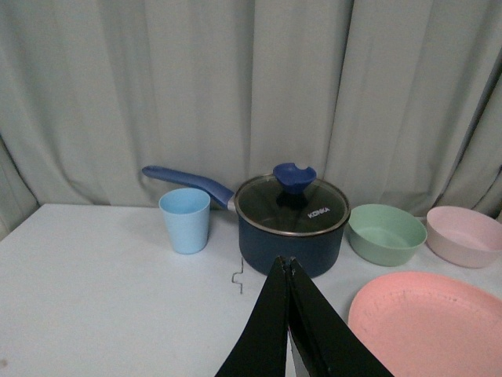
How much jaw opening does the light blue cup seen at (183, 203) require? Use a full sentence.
To grasp the light blue cup seen at (183, 203), the gripper must open about 0.063 meters.
